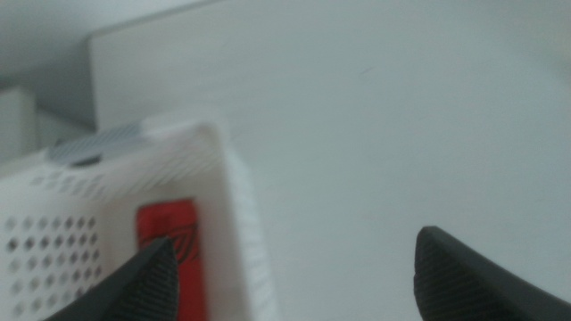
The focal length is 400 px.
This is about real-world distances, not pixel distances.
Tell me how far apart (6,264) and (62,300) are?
5.7cm

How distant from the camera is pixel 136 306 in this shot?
92mm

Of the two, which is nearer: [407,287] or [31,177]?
[31,177]

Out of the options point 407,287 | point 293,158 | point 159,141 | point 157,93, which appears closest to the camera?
point 159,141

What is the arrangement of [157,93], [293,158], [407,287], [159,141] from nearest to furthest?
[159,141]
[407,287]
[293,158]
[157,93]

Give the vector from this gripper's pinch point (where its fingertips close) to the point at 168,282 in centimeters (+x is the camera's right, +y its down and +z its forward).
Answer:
(-3.6, 0.2, -0.8)

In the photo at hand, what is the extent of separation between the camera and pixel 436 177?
0.37m

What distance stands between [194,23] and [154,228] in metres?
0.23

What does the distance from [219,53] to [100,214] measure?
203 millimetres

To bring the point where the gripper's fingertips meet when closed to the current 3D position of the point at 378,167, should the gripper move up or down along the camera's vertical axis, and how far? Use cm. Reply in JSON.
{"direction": "up", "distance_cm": 2.5}

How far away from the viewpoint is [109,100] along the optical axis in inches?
17.37

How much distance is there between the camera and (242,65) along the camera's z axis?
42.7 centimetres

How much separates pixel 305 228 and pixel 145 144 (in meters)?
0.17

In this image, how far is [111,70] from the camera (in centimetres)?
45.0

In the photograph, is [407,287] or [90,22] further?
[90,22]

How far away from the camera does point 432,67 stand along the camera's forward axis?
0.39m

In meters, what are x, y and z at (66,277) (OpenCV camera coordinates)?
(-0.174, 0.093, 0.323)

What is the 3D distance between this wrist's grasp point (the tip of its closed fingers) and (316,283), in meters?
0.26

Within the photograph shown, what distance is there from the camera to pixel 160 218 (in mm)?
364

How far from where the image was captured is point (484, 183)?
36.4cm

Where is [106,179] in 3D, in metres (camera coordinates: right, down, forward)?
(-0.148, 0.016, 0.336)

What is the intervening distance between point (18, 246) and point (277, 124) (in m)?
0.24

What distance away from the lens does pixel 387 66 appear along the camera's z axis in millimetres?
400

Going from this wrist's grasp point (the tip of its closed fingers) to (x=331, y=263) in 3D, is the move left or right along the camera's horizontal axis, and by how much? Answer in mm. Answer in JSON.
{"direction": "right", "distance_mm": 38}

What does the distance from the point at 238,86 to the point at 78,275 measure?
0.752 feet

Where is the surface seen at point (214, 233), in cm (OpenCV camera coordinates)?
(-6.7, 6.9, 38.6)

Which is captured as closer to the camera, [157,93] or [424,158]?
[424,158]
